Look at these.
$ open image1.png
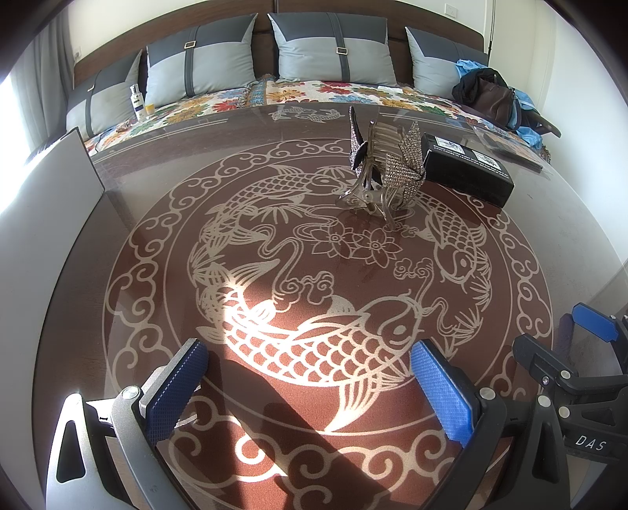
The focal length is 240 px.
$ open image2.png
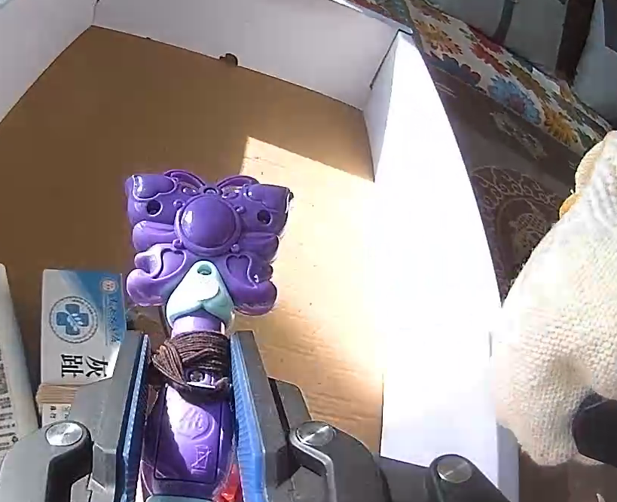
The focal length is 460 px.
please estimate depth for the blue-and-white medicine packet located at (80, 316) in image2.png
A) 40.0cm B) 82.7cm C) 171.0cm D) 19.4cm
D)
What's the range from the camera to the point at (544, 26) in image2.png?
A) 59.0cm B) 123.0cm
B)
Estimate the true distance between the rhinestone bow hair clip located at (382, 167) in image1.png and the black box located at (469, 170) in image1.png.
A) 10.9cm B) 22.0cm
A)
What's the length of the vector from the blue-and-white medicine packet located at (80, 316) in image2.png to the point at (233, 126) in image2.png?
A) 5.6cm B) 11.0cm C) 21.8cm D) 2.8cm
C)
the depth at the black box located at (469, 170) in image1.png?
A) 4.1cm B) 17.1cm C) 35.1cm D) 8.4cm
B)
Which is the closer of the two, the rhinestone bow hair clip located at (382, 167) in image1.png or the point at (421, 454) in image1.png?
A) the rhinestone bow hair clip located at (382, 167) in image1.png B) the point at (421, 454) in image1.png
B)
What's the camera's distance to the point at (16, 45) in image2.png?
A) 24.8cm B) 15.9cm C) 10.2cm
A)
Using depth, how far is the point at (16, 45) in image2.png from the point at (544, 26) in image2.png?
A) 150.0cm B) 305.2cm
A)
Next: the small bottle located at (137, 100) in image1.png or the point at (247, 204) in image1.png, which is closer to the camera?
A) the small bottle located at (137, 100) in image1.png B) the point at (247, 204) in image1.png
B)
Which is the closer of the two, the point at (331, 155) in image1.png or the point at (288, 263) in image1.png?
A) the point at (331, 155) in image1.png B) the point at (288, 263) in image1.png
B)
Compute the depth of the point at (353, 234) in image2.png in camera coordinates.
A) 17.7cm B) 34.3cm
B)
